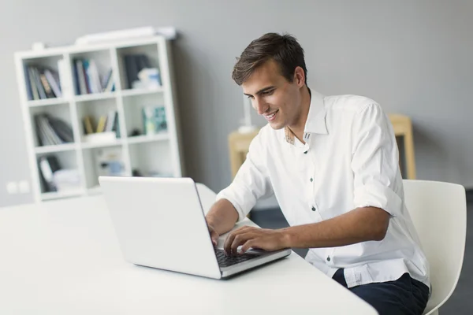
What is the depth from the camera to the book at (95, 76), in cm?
498.0
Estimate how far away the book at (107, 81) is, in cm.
502.0
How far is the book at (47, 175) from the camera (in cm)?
511.7
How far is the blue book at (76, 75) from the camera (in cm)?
497.7
